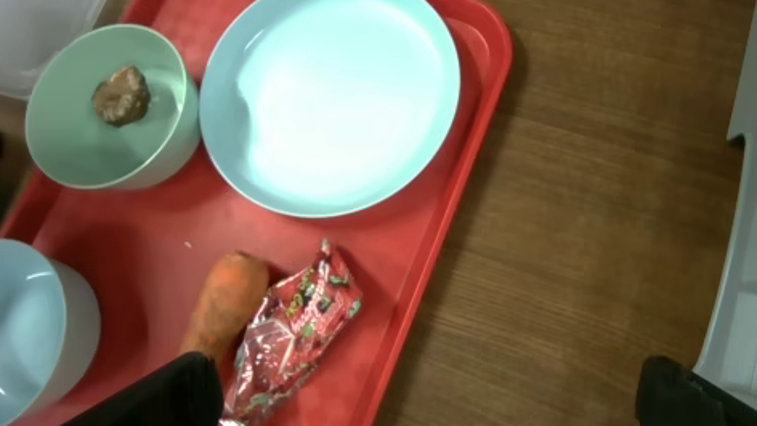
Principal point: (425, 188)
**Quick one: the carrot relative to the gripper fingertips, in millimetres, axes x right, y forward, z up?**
(-114, 217, -24)

